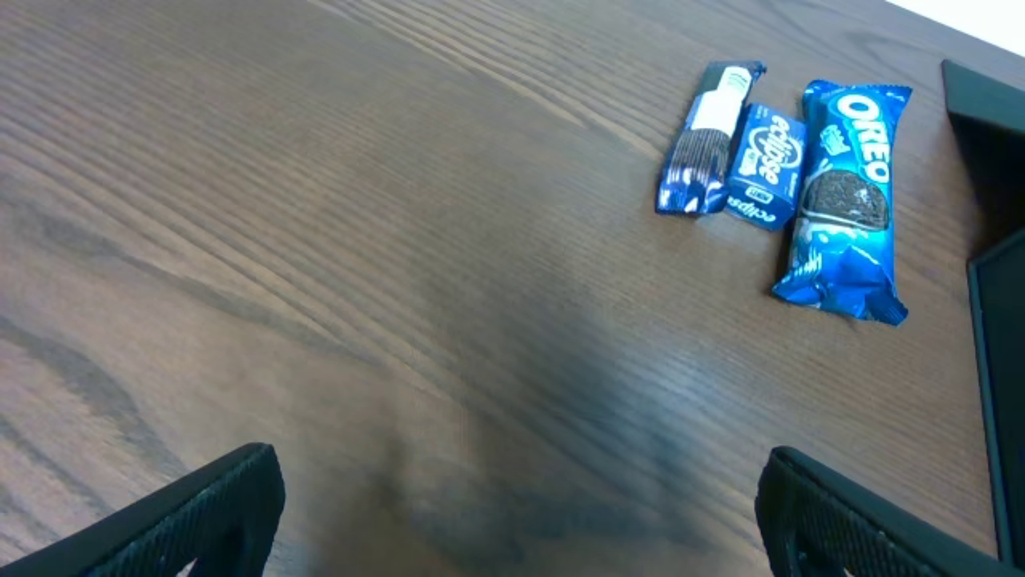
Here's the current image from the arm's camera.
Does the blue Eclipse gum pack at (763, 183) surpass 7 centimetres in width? Nope.
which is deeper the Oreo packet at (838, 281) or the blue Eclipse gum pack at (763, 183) The blue Eclipse gum pack is the farther one.
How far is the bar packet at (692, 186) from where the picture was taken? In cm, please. The camera is 25.8 centimetres from the bar packet at (692, 186).
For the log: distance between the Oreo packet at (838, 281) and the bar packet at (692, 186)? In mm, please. 78 millimetres
